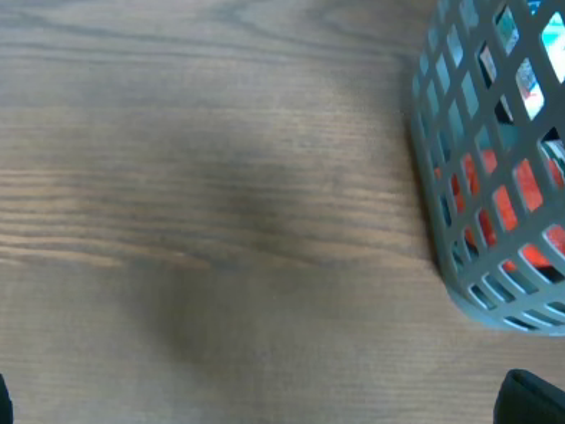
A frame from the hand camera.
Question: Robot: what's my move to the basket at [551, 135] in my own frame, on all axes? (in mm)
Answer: 131 to the right, 26 up, 117 forward

